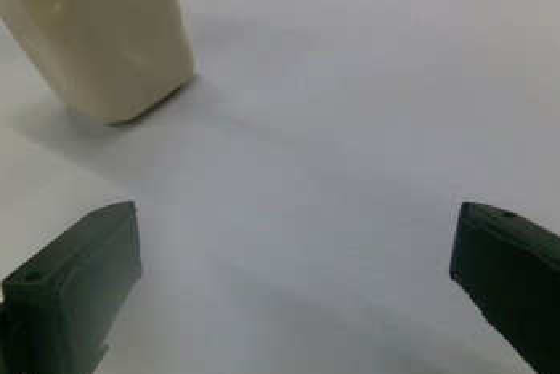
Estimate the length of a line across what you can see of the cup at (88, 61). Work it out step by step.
True size ≈ 9.4 cm
Edge pixels: (31, 61), (193, 61)
Apparent size = 193 - 31 = 162 px
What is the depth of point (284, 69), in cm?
23.9
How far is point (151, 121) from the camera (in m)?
0.22
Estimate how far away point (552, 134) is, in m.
0.17
